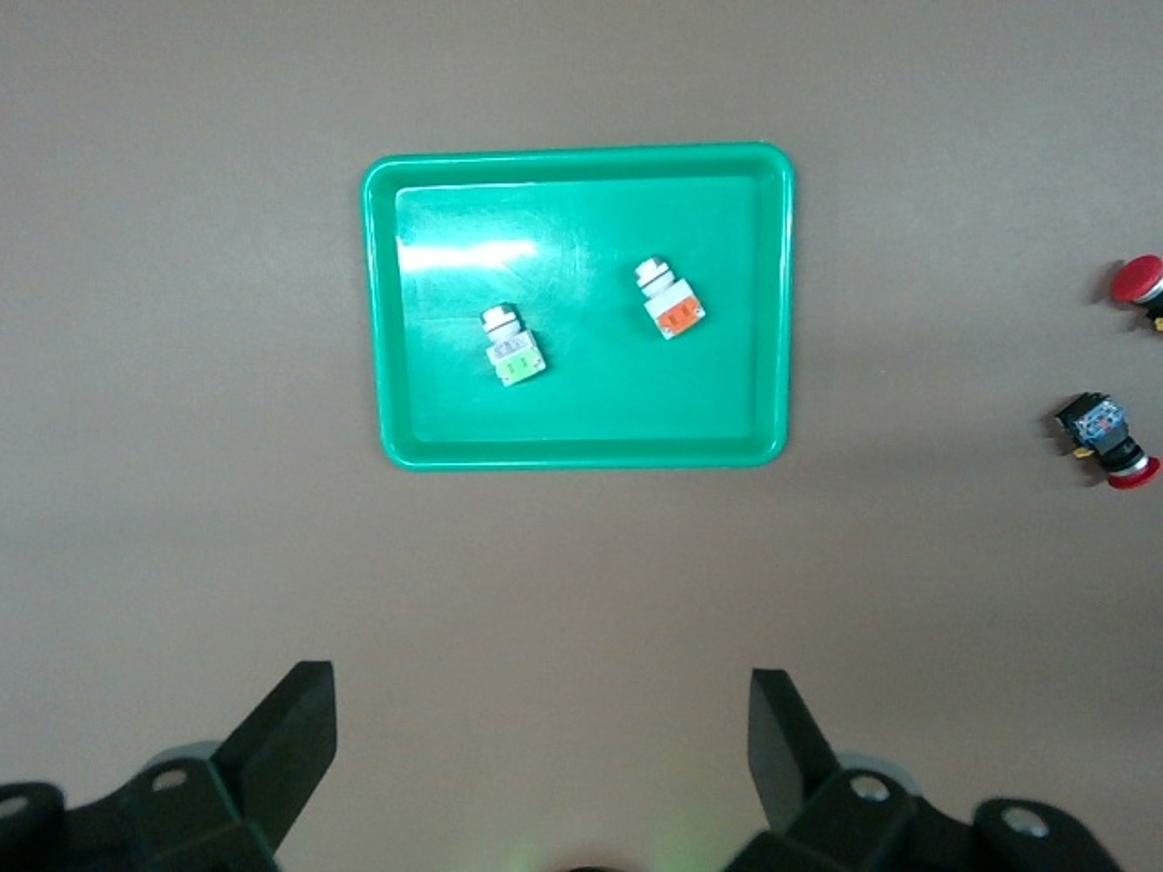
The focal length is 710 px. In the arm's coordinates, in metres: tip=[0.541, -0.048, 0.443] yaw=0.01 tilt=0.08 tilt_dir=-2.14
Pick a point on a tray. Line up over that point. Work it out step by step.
Tray: pixel (582, 409)
Going straight down, the gripper lands at: (599, 433)
Offset right in the image ≈ -0.014 m
Offset up in the image ≈ 0.021 m
Image right, in the arm's axes = (cos(yaw), sin(yaw)) = (cos(0.01), sin(0.01)) = (1.000, 0.010)
Image up, in the arm's axes = (-sin(yaw), cos(yaw)) = (-0.010, 1.000)
Move = offset right · image right + offset up · image up = -0.014 · (1.000, 0.010) + 0.021 · (-0.010, 1.000) = (-0.014, 0.021) m
Goal = tip + move = (0.541, -0.048) + (-0.014, 0.021) = (0.527, -0.027) m
Length of the move = √((-0.014)² + 0.021²) = 0.025 m
Already lined up (within 0.02 m)? 0.025 ≥ 0.02, so no
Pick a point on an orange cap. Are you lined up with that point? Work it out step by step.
Orange cap: pixel (671, 302)
Going straight down, the gripper lands at: (599, 433)
Offset right in the image ≈ 0.059 m
Offset up in the image ≈ 0.108 m
Image right, in the arm's axes = (cos(yaw), sin(yaw)) = (cos(0.01), sin(0.01)) = (1.000, 0.010)
Image up, in the arm's axes = (-sin(yaw), cos(yaw)) = (-0.010, 1.000)
Move = offset right · image right + offset up · image up = 0.059 · (1.000, 0.010) + 0.108 · (-0.010, 1.000) = (0.058, 0.109) m
Goal = tip + move = (0.541, -0.048) + (0.058, 0.109) = (0.599, 0.061) m
Length of the move = √(0.058² + 0.109²) = 0.123 m
Lined up (within 0.02 m)? 0.123 ≥ 0.02, so no
